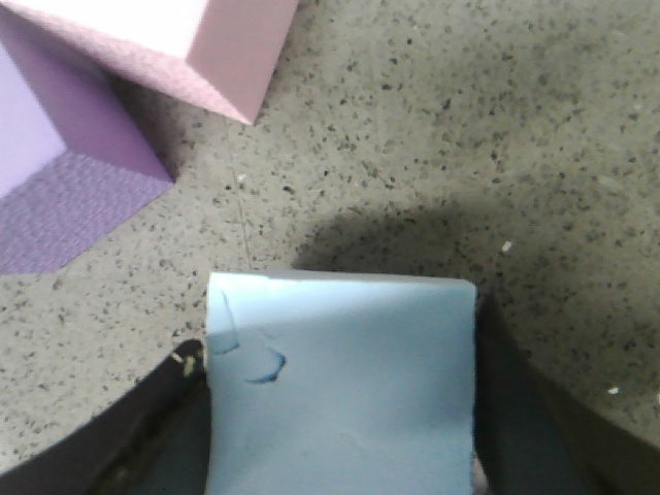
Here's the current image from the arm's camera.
> Compute the norm of the vector from the surface at (x=444, y=290) to the surface at (x=331, y=300).
Measured in 3D, the distance from the surface at (x=444, y=290) to the surface at (x=331, y=300) is 2.5 centimetres.
> Is the surface at (x=648, y=311) or is the surface at (x=486, y=403) the farther one from the camera?
Between the surface at (x=648, y=311) and the surface at (x=486, y=403), the object deeper in the scene is the surface at (x=648, y=311).
> What's the camera depth reading for the surface at (x=424, y=190)?
Relative to the camera, the surface at (x=424, y=190) sits at a depth of 17.5 centimetres.
